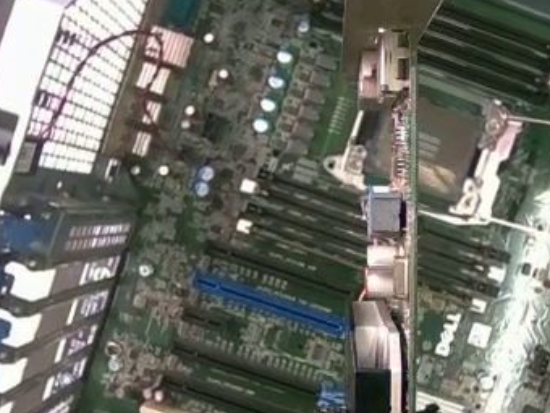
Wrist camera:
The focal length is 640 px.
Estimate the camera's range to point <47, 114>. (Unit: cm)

I'd estimate 25.9 centimeters.

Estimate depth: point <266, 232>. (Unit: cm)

I'd say 36.8 centimeters.

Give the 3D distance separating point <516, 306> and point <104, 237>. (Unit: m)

Best guess: 0.233 meters.

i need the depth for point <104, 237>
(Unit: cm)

The camera is 33.4 centimeters from point <104, 237>.

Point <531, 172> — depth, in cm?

Its depth is about 35.9 centimeters.

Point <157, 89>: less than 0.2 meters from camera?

Nope.

